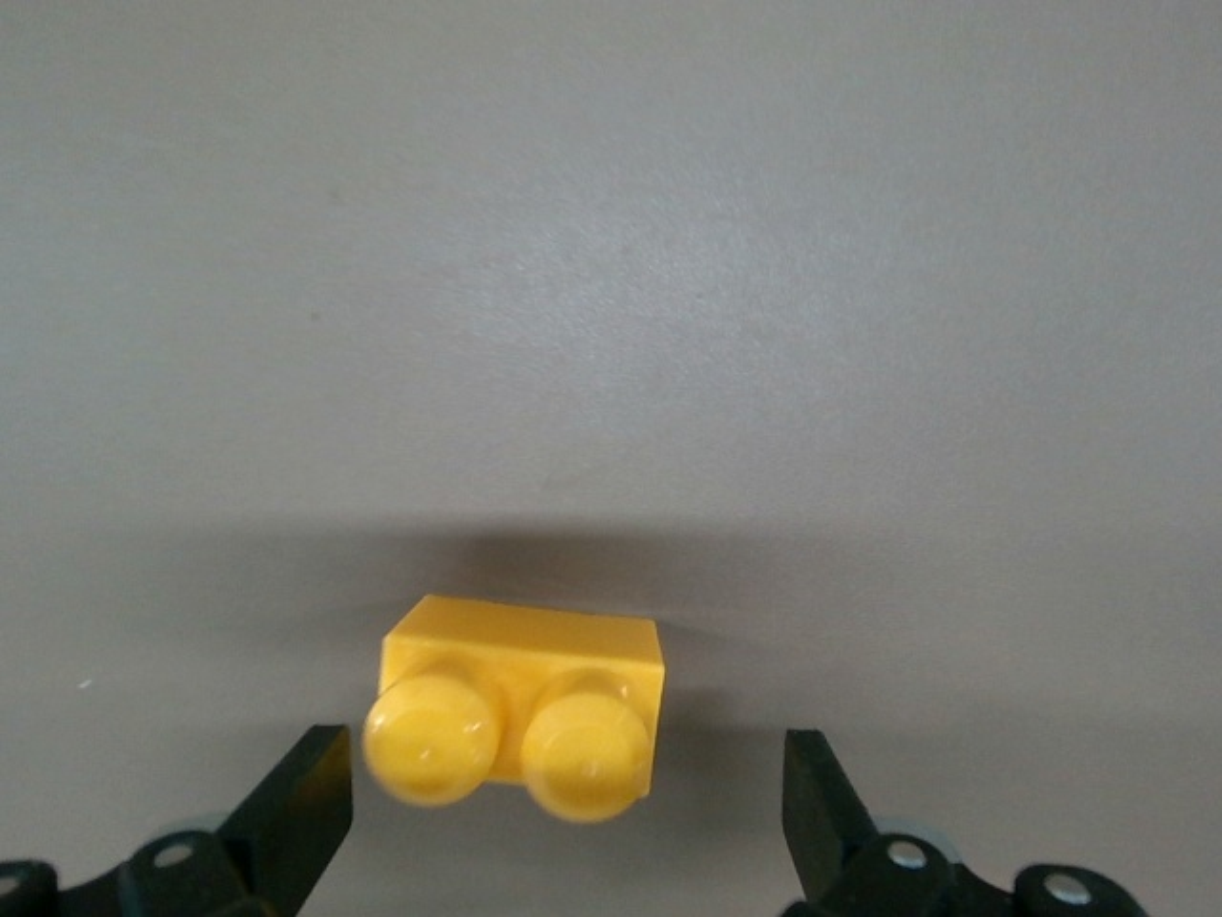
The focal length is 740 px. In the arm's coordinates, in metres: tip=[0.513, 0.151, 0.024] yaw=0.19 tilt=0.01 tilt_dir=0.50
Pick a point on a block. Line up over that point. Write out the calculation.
Block: pixel (520, 709)
Going straight down, the gripper lands at: (570, 746)
Error right in the picture ≈ -0.010 m
Error up in the picture ≈ 0.011 m
Picture right, in the arm's axes = (cos(yaw), sin(yaw)) = (cos(0.19), sin(0.19)) = (0.982, 0.189)
Picture up, in the arm's axes = (-sin(yaw), cos(yaw)) = (-0.189, 0.982)
Move = error right × picture right + error up × picture up = -0.010 × (0.982, 0.189) + 0.011 × (-0.189, 0.982) = (-0.012, 0.009) m
Goal = tip + move = (0.513, 0.151) + (-0.012, 0.009) = (0.501, 0.160) m
Distance to move = √((-0.012)² + 0.009²) = 0.015 m
Lined up to begin with (within 0.02 m)? 0.015 < 0.02, so yes
